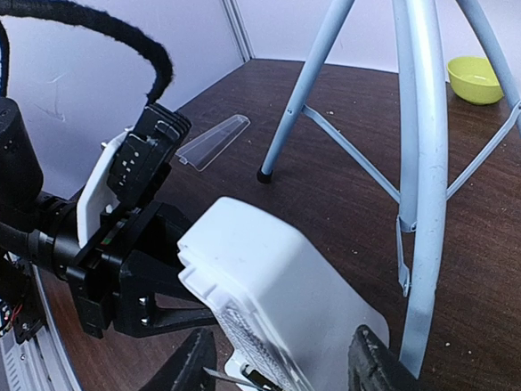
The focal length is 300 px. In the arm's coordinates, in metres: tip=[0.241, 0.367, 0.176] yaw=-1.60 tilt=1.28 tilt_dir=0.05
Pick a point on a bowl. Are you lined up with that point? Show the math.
Bowl: pixel (474, 83)
Spot straight below the gripper: (280, 341)
Gap right in the picture ≈ 0.268 m
Gap up in the picture ≈ 0.332 m
Picture right, in the arm's axes = (cos(yaw), sin(yaw)) = (cos(-1.60), sin(-1.60)) = (-0.029, -1.000)
Picture up, in the arm's axes = (-sin(yaw), cos(yaw)) = (1.000, -0.029)
Move = gap right × picture right + gap up × picture up = 0.268 × (-0.029, -1.000) + 0.332 × (1.000, -0.029) = (0.324, -0.278) m
New position = tip + move = (0.241, 0.367) + (0.324, -0.278) = (0.565, 0.089) m
Distance to move = √(0.324² + (-0.278)²) = 0.427 m
Lined up (within 0.02 m)? 0.427 ≥ 0.02, so no
